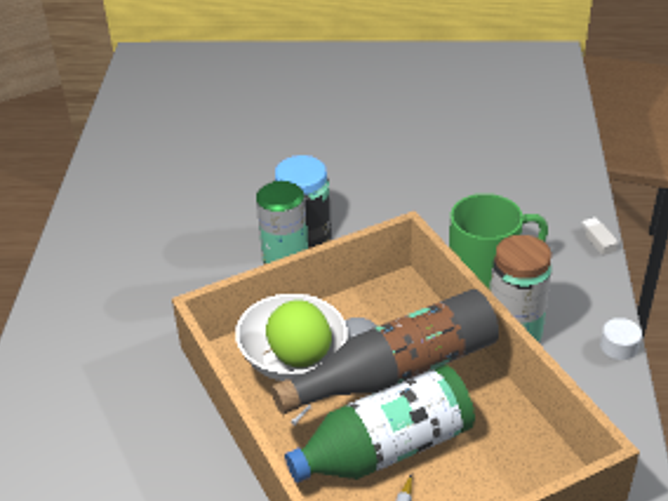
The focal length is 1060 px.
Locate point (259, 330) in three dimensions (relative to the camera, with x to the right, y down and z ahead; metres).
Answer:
(-0.079, 0.085, 1.123)

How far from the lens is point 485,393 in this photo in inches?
43.48

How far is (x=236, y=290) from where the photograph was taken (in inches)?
45.28

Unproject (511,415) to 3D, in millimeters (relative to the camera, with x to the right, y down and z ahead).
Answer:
(182, 169, 1082)

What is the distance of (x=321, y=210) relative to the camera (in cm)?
124.7

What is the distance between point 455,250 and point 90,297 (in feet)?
1.406

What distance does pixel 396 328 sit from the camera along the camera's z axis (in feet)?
3.375

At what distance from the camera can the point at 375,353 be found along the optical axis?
100.9cm

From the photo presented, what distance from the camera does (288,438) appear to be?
3.505 ft

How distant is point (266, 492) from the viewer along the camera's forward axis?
101.2cm

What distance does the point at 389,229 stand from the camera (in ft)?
3.961
